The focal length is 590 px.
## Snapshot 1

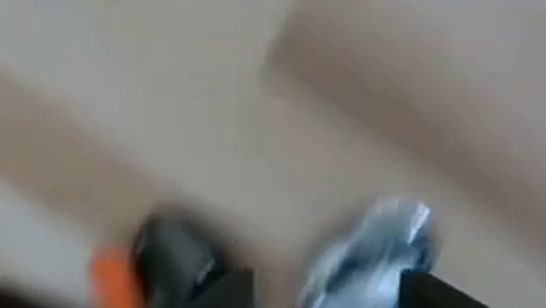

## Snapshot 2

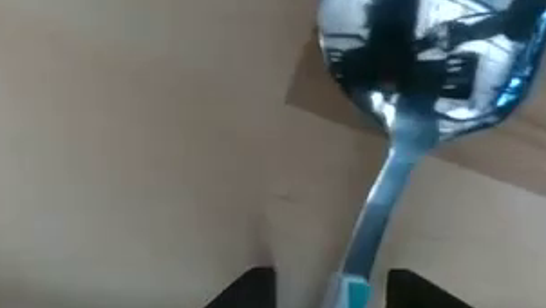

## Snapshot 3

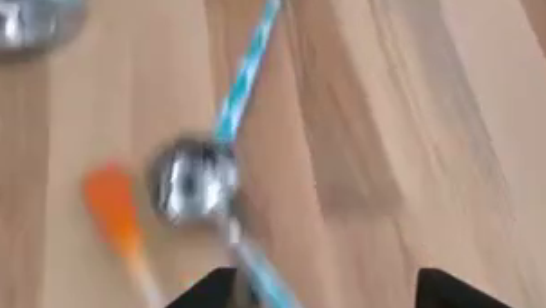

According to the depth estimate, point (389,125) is 0.287 metres from the camera.
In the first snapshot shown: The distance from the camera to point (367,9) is 0.176 metres.
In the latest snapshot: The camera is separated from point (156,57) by 0.319 metres.
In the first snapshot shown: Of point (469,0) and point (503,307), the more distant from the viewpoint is point (503,307).
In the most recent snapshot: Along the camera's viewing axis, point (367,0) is 0.331 metres out.
